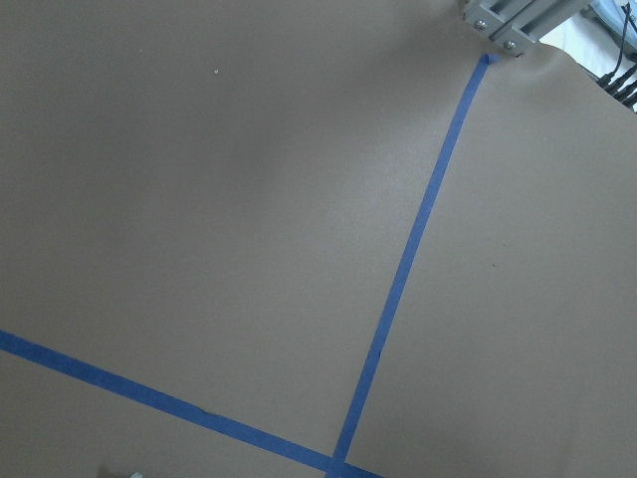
measured depth of the point at (x=395, y=356): 34.4 centimetres
measured depth of the point at (x=277, y=172): 33.4 centimetres
measured depth of the point at (x=467, y=155): 38.5 centimetres
measured depth of the point at (x=634, y=334): 41.5 centimetres
measured depth of the point at (x=487, y=79): 40.1 centimetres
measured depth of the point at (x=165, y=412): 29.3 centimetres
the point at (x=467, y=155) to the point at (x=395, y=356) dist: 17.5 centimetres
